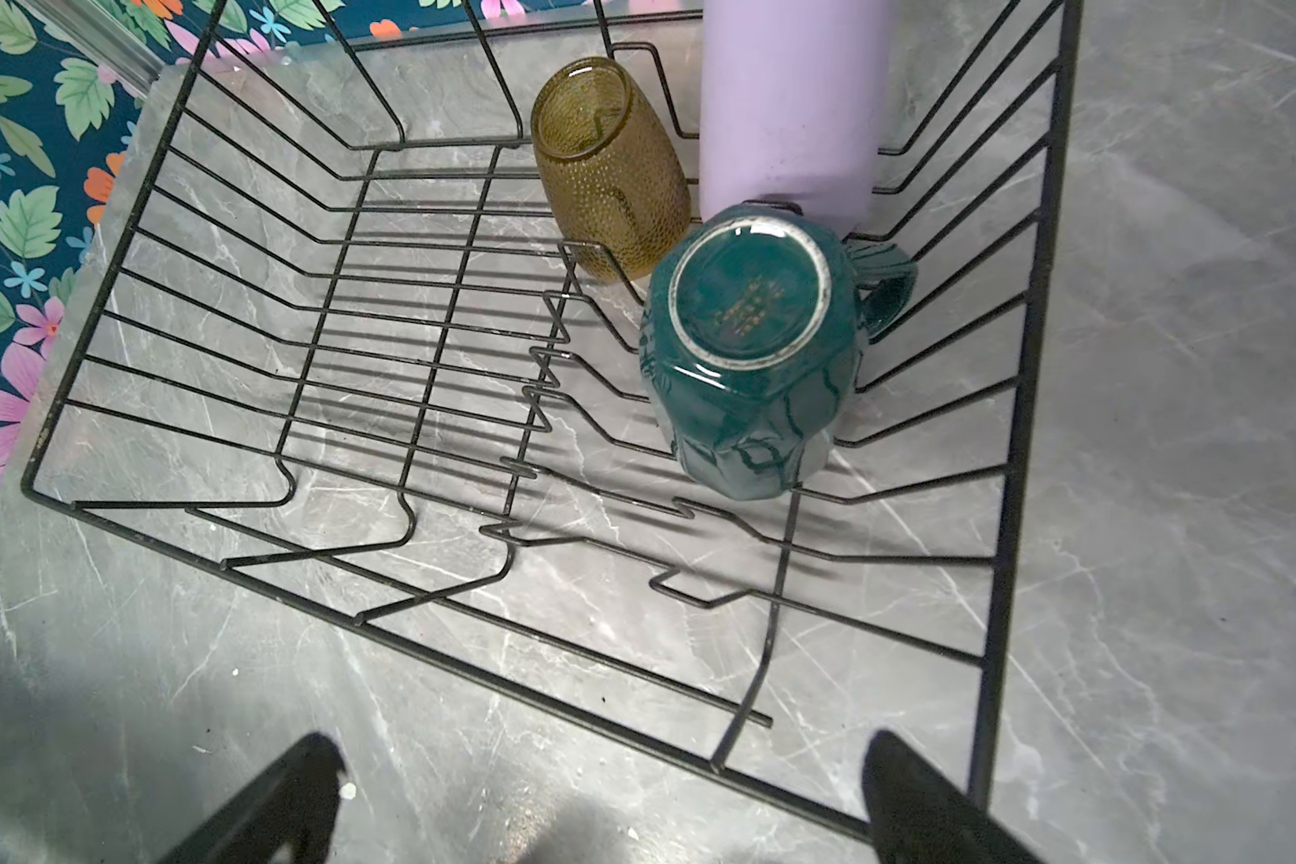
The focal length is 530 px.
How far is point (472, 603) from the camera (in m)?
0.32
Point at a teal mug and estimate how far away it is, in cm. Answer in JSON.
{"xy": [772, 303], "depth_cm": 15.5}
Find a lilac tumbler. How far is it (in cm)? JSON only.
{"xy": [797, 57], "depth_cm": 15.9}
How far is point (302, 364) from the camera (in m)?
0.41
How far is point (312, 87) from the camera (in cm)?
48.2
